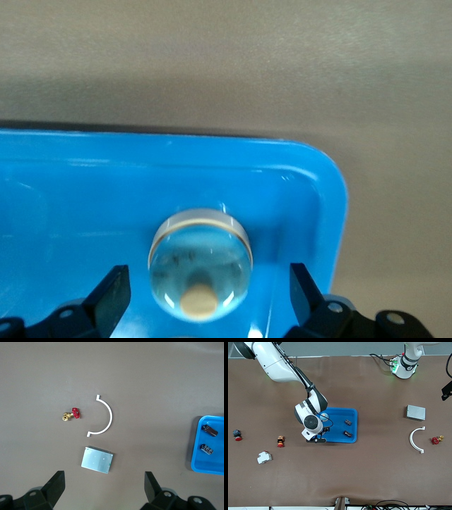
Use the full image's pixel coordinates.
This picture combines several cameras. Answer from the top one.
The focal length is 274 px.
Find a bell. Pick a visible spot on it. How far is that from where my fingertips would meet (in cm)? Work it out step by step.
Where the fingertips would meet: pixel (209, 269), depth ≈ 16.4 cm
Bell: pixel (201, 264), depth ≈ 14.2 cm
Ahead = object depth - fingertip depth = 14.2 - 16.4 = -2.2 cm
Right of the fingertips ≈ -0.3 cm
Down from the fingertips ≈ -1.1 cm
Total distance = √(ahead² + right² + down²) = √((-2.2)² + (-0.3)² + (-1.1)²) = 2.5 cm
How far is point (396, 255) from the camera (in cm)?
19.0
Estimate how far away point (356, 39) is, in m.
0.144
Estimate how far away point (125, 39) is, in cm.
13.9
